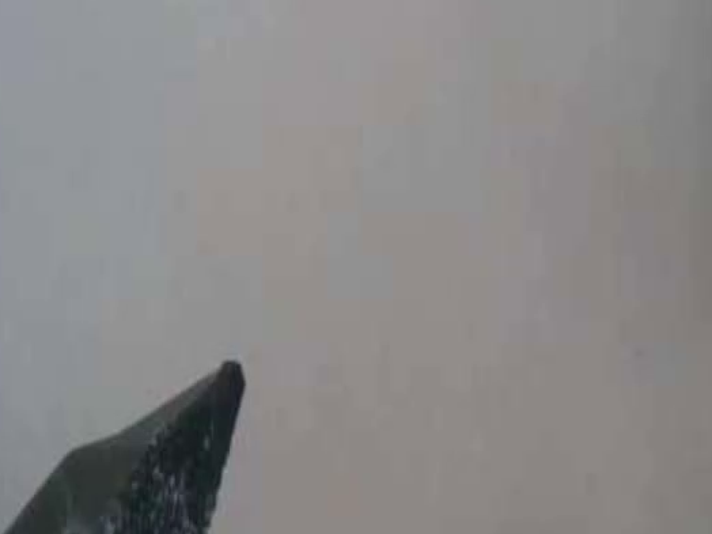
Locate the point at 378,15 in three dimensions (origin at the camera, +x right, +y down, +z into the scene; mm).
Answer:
(18, -133, 481)

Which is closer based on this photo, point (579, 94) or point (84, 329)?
point (579, 94)

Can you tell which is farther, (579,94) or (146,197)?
(146,197)

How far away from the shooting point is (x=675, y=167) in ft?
1.440

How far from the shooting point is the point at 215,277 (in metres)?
0.597

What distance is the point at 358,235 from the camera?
0.539 metres

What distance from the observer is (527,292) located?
19.85 inches

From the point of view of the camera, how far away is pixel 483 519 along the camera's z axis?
581 mm

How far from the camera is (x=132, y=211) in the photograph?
0.602 metres

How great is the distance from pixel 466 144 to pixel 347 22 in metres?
0.108

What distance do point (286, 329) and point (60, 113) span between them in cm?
22.7

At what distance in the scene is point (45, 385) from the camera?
2.298 feet

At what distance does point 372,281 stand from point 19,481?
457 millimetres

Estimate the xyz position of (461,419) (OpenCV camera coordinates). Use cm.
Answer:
(9.2, 9.8, 55.8)

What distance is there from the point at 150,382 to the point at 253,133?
22.8 cm

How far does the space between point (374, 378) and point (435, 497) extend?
10.3cm

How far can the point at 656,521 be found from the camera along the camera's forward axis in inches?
20.64

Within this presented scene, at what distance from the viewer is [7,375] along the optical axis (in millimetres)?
712

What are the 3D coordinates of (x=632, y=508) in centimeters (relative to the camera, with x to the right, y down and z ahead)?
(23.6, 15.5, 52.8)

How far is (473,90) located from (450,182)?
0.056 m

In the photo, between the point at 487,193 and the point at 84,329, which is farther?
the point at 84,329
